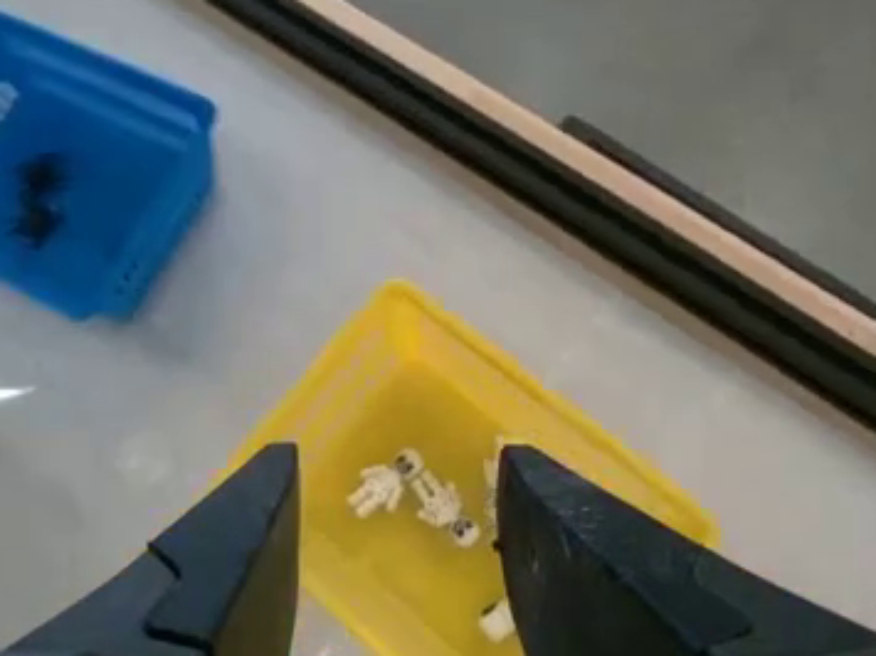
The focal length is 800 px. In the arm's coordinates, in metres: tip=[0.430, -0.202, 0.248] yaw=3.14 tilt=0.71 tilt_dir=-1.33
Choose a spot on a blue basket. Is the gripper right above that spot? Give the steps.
Blue basket: at (30, 164)
Going straight down, the gripper lands at: (481, 584)
Offset right in the picture ≈ -0.222 m
Offset up in the picture ≈ 0.214 m
Picture right, in the arm's axes = (cos(yaw), sin(yaw)) = (cos(3.14), sin(3.14)) = (-1.000, 0.002)
Picture up, in the arm's axes = (-sin(yaw), cos(yaw)) = (-0.002, -1.000)
Move = offset right × picture right + offset up × picture up = -0.222 × (-1.000, 0.002) + 0.214 × (-0.002, -1.000) = (0.222, -0.214) m
Target = tip + move = (0.430, -0.202) + (0.222, -0.214) = (0.652, -0.416) m
Length of the move = √(0.222² + (-0.214)²) = 0.308 m
Lined up (within 0.02 m)? 0.308 ≥ 0.02, so no
